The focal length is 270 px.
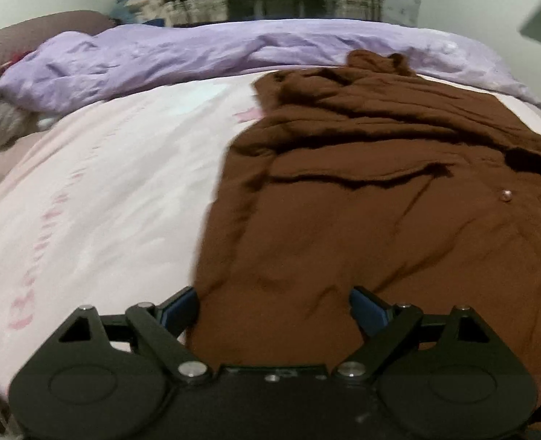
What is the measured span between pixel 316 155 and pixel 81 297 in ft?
0.73

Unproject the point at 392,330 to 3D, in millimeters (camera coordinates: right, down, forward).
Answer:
(39, 35, 77)

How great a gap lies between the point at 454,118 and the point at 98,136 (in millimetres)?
507

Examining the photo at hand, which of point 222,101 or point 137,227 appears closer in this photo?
point 137,227

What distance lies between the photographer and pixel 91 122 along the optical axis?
42.2 cm

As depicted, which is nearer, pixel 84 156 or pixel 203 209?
pixel 203 209

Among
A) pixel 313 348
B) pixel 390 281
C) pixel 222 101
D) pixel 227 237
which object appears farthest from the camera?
pixel 222 101

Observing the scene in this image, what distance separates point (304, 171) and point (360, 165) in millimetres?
46

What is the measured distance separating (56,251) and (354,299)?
24.9cm

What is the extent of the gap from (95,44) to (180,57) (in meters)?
0.56

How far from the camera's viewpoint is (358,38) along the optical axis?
0.55m

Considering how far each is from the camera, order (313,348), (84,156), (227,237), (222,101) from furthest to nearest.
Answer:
(222,101) > (84,156) > (227,237) > (313,348)

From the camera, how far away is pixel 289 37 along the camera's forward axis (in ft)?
1.79

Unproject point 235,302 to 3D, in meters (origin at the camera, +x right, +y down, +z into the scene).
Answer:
(-0.018, 0.042, 0.136)

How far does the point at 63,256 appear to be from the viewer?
189 mm

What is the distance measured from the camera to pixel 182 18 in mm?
1807

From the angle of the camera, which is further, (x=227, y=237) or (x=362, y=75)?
(x=362, y=75)

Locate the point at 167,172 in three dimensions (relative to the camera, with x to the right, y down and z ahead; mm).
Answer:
(-107, -50, 267)

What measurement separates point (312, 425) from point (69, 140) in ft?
1.73

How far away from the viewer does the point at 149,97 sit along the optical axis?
467 millimetres

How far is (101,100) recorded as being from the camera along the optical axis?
520 millimetres

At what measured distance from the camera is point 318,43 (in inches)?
21.44

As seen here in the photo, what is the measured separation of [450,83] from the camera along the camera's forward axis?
0.51m
